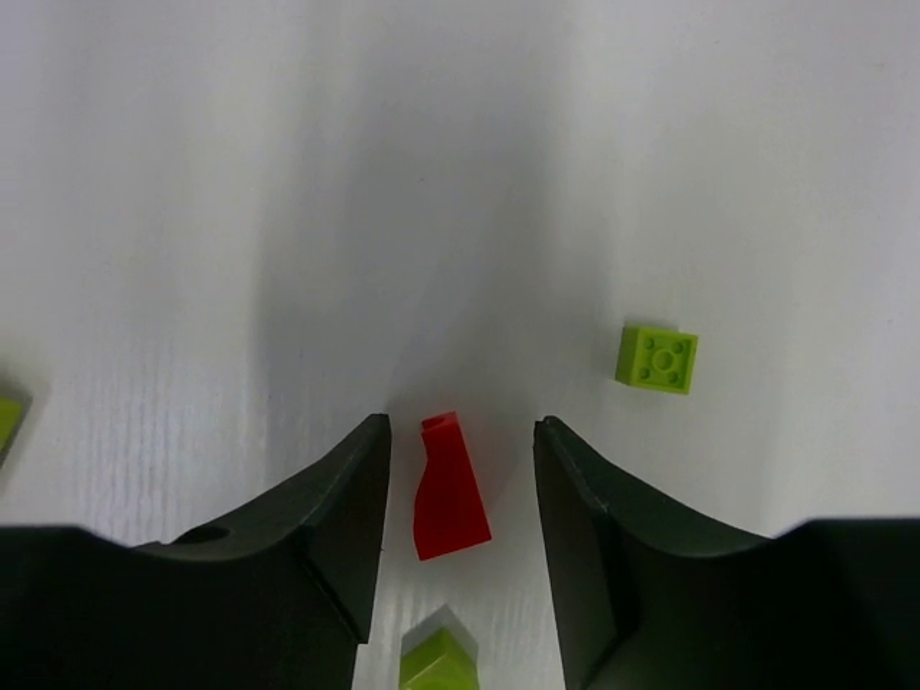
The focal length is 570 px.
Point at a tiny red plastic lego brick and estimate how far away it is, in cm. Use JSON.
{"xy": [449, 496], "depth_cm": 14.4}
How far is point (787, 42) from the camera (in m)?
0.156
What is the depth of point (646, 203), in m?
0.155
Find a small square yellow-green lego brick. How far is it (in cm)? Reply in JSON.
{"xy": [657, 358], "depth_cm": 14.9}
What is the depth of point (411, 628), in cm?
15.7
